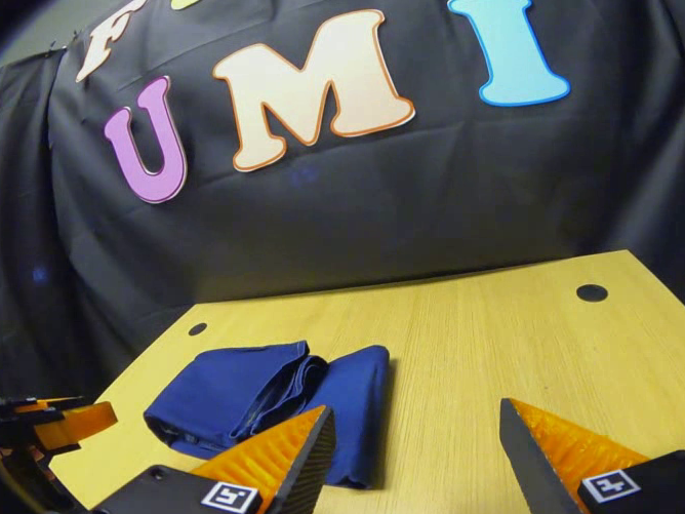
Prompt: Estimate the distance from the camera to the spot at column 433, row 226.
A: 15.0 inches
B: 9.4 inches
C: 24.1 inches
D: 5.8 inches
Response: C

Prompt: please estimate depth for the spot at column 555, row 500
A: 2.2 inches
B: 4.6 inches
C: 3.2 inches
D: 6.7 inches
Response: A

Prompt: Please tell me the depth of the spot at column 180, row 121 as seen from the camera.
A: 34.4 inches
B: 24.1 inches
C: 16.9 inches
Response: B

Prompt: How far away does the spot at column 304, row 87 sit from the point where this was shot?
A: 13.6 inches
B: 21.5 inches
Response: B

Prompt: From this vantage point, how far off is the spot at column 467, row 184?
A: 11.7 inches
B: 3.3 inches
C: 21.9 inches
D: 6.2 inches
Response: C

